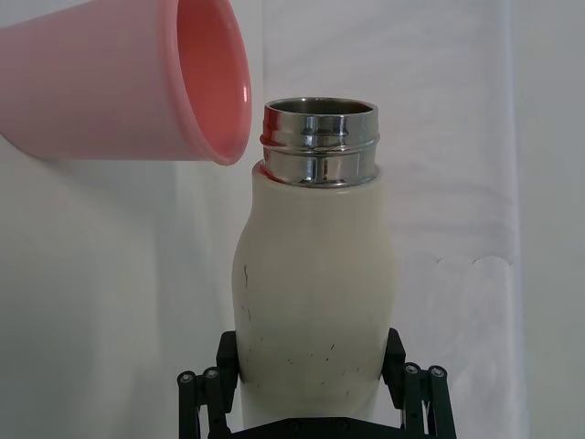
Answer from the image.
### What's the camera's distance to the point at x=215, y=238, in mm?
311 mm

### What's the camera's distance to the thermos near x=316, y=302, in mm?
122 mm

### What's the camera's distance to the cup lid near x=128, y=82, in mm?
107 mm

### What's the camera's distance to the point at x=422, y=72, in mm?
422 mm

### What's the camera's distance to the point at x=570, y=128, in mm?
439 mm

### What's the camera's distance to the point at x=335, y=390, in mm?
140 mm

